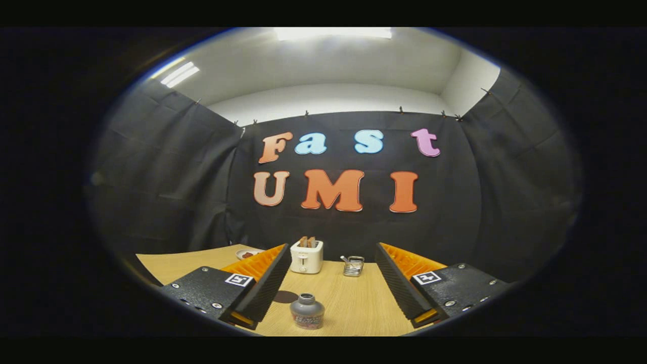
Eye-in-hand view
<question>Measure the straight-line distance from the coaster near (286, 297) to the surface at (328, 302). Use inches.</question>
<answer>Around 6 in.</answer>
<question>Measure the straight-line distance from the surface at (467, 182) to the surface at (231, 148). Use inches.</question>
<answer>Around 64 in.</answer>
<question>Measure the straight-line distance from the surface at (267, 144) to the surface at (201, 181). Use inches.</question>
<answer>Around 21 in.</answer>
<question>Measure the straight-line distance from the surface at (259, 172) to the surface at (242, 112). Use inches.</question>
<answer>Around 34 in.</answer>
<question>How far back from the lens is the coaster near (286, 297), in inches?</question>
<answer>Around 17 in.</answer>
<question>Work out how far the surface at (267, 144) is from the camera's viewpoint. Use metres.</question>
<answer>Around 1.05 m.</answer>
